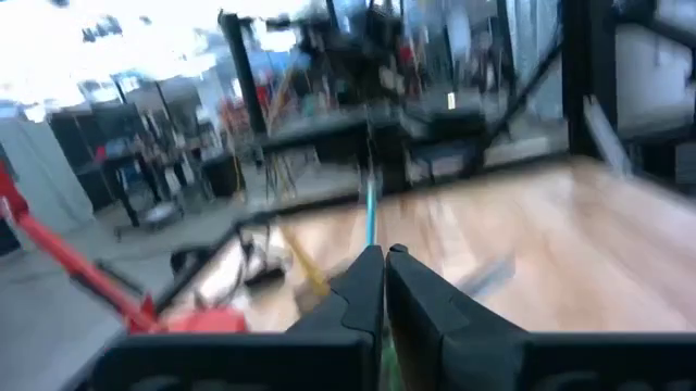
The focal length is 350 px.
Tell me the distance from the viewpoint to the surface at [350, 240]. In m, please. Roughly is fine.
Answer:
0.61 metres
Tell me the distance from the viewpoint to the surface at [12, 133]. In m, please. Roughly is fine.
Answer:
3.17 metres
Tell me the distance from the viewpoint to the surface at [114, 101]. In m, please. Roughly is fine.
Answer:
3.31 metres
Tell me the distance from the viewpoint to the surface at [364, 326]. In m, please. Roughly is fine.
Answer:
0.06 metres
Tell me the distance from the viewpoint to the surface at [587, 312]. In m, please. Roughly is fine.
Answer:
0.34 metres
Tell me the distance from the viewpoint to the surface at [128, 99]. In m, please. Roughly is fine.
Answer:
3.32 metres
